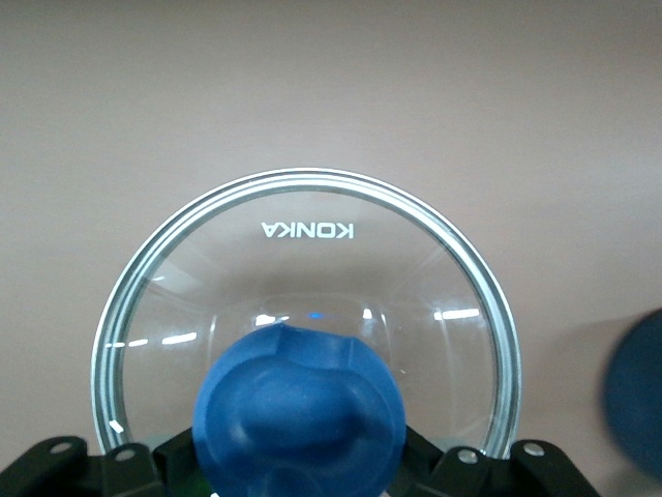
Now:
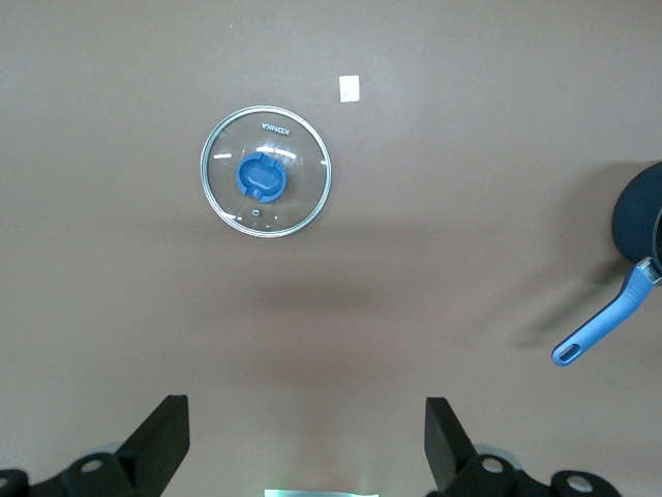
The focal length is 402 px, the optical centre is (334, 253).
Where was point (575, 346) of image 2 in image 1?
out of view
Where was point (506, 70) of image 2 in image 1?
[387, 221]
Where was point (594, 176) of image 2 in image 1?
[559, 353]
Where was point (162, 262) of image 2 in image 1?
out of view
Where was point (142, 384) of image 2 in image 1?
out of view
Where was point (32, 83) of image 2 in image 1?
out of view
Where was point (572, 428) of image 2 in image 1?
out of view
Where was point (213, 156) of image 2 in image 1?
out of view
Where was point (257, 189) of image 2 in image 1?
out of view
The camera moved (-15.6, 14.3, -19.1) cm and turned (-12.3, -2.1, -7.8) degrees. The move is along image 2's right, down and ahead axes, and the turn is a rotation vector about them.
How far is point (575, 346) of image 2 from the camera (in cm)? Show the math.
In image 1: out of view, so can't triangulate
Depth ≈ 50.8 cm
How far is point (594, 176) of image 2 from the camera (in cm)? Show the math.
In image 1: (559, 353)
Lens distortion: small
Without the rotation = (559, 353) rotated by (12.3, 2.1, 7.8) degrees = (560, 296)
Parallax in y = 296 - 176 = 120 px
Pixels from centre = 296 - 253 = 43 px
Depth = (focal length · move down - pixels from centre · move ahead) / parallax = (402 · 14.3 - 43 · (-19.1)) / 120 = (5748.6 - (-821.3)) / 120 = 6569.9 / 120 = 54.7 cm
